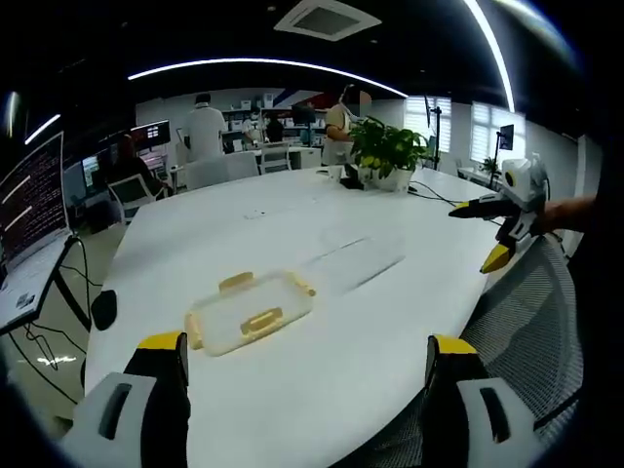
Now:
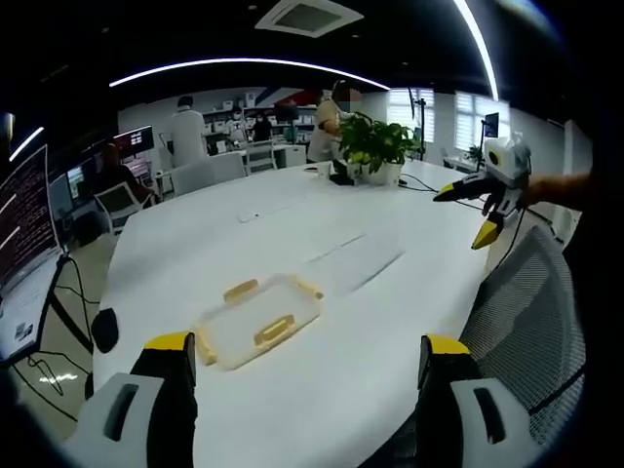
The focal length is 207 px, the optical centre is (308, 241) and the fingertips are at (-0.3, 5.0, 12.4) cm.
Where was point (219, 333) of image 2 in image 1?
[209, 320]
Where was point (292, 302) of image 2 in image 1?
[285, 297]
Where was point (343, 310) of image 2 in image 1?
[337, 308]
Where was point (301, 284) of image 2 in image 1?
[296, 281]
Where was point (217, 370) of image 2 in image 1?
[204, 354]
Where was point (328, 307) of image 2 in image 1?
[319, 304]
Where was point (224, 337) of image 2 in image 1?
[214, 325]
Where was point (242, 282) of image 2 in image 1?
[238, 273]
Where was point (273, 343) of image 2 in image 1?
[260, 334]
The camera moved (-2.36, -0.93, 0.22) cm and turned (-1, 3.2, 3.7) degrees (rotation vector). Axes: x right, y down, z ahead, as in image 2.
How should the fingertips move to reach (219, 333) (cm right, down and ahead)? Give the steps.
In image 1: (209, 320)
Lens distortion: significant, but it mostly cancels in the depth
Without the rotation = (209, 320) rotated by (1, -3.2, -3.7) degrees = (201, 325)
Parallax in x = 201 − 219 = -18 px
Pixels from centre = 201 − 308 = -107 px
Depth = (focal length × move right − pixels from centre × move ahead) ÷ parallax = (207 × (-2.36) − (-107) × 0.22) ÷ (-18) = (-488.52 − (-23.54)) ÷ (-18) = -464.98 ÷ (-18) = 25.8 cm
Right of the camera ≈ -12.9 cm
Down from the camera ≈ 13.2 cm
Offset = (right, down, depth) − fingertips = (-12.9, 13.2, 25.8) − (-0.3, 5.0, 12.4) = (-12.6, 8.2, 13.4) cm
Between the fingers? no
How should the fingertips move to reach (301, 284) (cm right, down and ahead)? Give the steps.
In image 1: (296, 281)
Lens distortion: small
Without the rotation = (296, 281) rotated by (1, -3.2, -3.7) degrees = (287, 278)
Parallax in x = 287 − 301 = -14 px
Pixels from centre = 287 − 308 = -21 px
Depth = (focal length × move right − pixels from centre × move ahead) ÷ parallax = (207 × (-2.36) − (-21) × 0.22) ÷ (-14) = (-488.52 − (-4.62)) ÷ (-14) = -483.9 ÷ (-14) = 34.6 cm
Right of the camera = (x − centre x) × depth ÷ focal length = (301 − 308) × 34.6 ÷ 207 = -1.2 cm
Down from the camera = (y − centre y) × depth ÷ focal length = (284 − 241) × 34.6 ÷ 207 = 7.2 cm
Offset = (right, down, depth) − fingertips = (-1.2, 7.2, 34.6) − (-0.3, 5.0, 12.4) = (-0.9, 2.2, 22.2) cm
Between the fingers? no
